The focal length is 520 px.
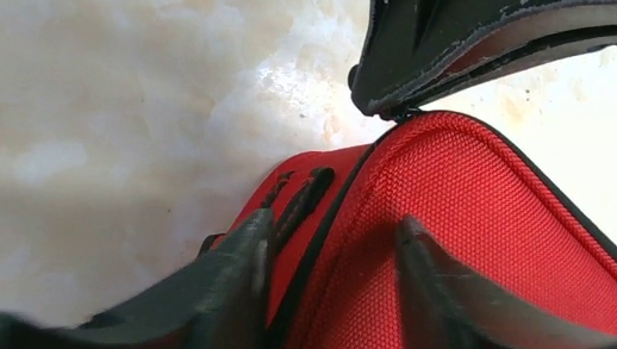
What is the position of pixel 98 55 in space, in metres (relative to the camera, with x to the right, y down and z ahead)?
(-0.083, -0.047, 0.206)

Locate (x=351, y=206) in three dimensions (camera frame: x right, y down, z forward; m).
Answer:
(0.012, 0.009, 0.138)

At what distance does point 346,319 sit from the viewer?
136 mm

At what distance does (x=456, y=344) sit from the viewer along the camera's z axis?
69 millimetres

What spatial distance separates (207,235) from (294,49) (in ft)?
0.316

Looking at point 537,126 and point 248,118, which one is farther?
point 537,126

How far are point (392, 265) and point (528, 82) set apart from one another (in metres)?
0.230

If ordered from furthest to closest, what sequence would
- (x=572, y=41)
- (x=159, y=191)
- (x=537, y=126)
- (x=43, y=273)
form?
(x=537, y=126), (x=159, y=191), (x=43, y=273), (x=572, y=41)

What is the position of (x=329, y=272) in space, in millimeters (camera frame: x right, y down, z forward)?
(6, 25, 134)

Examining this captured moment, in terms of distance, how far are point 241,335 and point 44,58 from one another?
15.3 centimetres

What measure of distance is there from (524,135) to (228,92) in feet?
0.638

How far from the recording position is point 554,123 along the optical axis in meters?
0.333

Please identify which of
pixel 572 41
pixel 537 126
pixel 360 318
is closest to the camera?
pixel 572 41

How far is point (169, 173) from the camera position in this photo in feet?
0.709

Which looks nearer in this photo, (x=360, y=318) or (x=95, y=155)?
(x=360, y=318)

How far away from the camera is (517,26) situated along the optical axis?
11.0cm

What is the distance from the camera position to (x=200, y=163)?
0.223 meters

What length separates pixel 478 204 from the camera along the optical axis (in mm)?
159

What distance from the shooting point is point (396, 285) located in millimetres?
135

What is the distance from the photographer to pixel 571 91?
343mm

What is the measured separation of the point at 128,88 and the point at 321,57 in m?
0.093

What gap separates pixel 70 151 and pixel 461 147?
0.144 metres

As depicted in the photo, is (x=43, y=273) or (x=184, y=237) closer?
(x=43, y=273)
